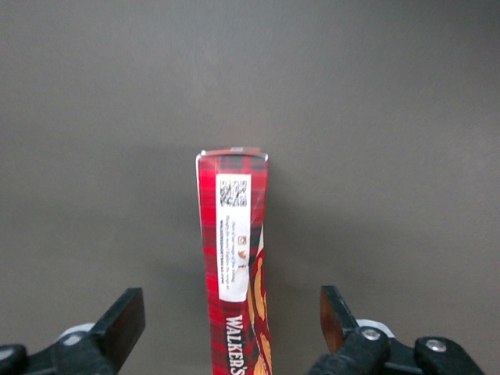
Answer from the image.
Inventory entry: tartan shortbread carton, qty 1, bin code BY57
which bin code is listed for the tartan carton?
Bin code BY57
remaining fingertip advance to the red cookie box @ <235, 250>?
0.015 m
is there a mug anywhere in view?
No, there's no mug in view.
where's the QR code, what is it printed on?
The QR code is on the white label panel on the side of the red tartan box.
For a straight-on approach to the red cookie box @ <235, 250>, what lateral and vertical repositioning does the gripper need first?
0.002 m right / 0.016 m up
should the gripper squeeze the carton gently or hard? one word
Gently
